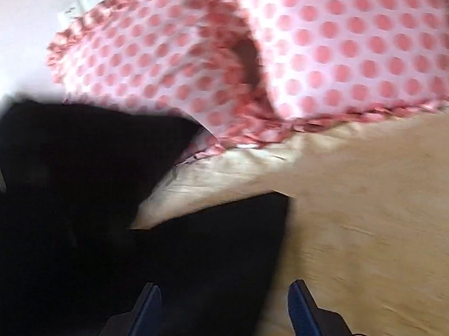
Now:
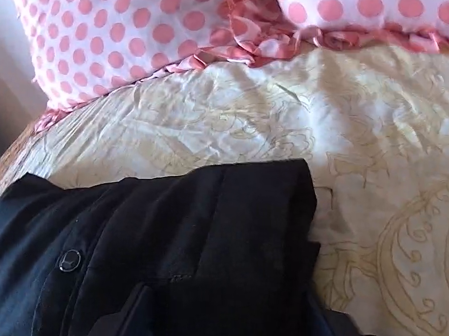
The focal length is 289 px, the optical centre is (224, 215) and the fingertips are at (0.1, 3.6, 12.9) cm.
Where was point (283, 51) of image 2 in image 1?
[277, 137]
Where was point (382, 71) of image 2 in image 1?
[344, 139]
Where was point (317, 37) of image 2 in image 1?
[300, 126]
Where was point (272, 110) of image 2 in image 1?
[272, 170]
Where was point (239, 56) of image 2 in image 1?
[247, 142]
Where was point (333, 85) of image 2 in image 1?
[311, 152]
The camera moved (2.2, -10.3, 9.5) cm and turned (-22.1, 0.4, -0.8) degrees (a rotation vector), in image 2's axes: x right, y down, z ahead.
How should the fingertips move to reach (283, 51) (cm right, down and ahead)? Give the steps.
In image 1: (277, 137)
Lens distortion: too large to triangulate
Depth by eye: about 26.0 cm
Right of the camera: about 6.2 cm
Down from the camera: about -17.0 cm
From the fingertips = (right, down, depth) - fingertips = (6.2, -17.0, 26.0) - (0.1, 3.6, 12.9) = (6.1, -20.6, 13.1) cm
Between the fingers? no
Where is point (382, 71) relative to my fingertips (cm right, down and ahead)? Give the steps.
In image 1: (344, 139)
Lens distortion: too large to triangulate
Depth by eye: about 19.8 cm
Right of the camera: about 13.7 cm
Down from the camera: about -12.4 cm
From the fingertips = (right, down, depth) - fingertips = (13.7, -12.4, 19.8) - (0.1, 3.6, 12.9) = (13.6, -16.0, 6.9) cm
Between the fingers? no
